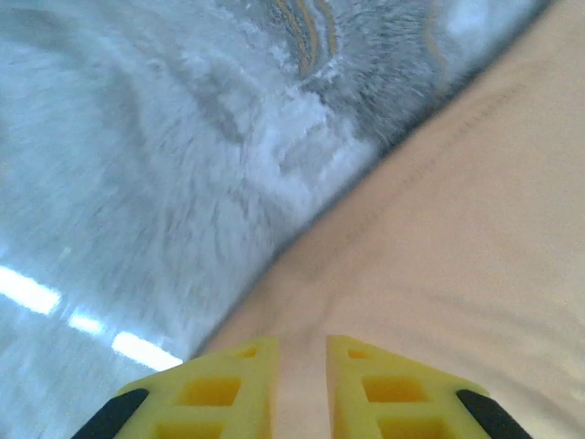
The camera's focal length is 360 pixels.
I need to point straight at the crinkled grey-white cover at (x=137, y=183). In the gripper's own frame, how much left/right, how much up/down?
left: 1.6 inches, up: 1.6 inches
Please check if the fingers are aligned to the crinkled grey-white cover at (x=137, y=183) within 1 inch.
no
